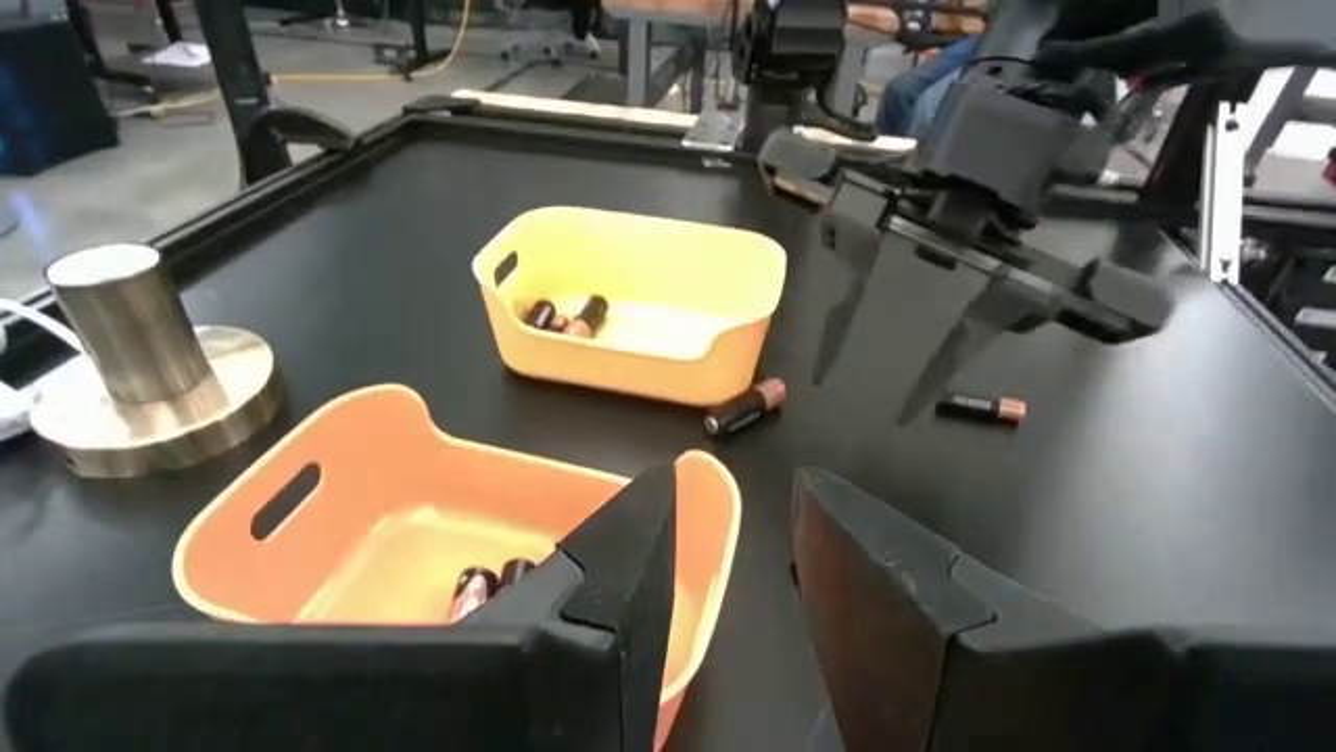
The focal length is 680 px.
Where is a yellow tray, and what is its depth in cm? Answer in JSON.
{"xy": [689, 274], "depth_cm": 42.5}
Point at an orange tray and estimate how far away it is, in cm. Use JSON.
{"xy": [428, 504], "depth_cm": 29.0}
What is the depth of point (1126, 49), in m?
0.246
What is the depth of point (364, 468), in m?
0.268
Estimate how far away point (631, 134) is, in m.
0.742
